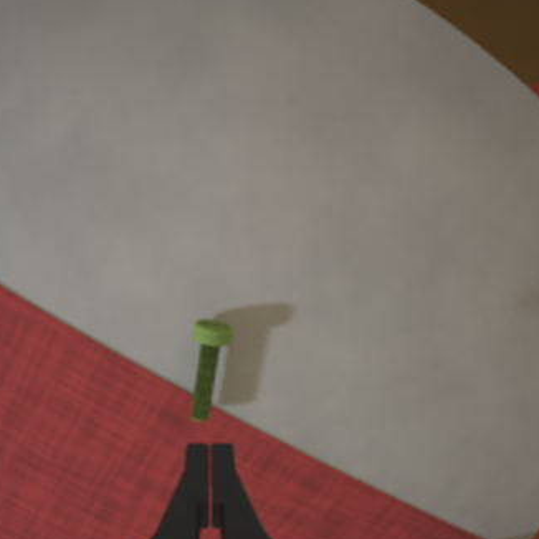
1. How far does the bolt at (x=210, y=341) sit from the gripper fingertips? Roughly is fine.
~7 cm
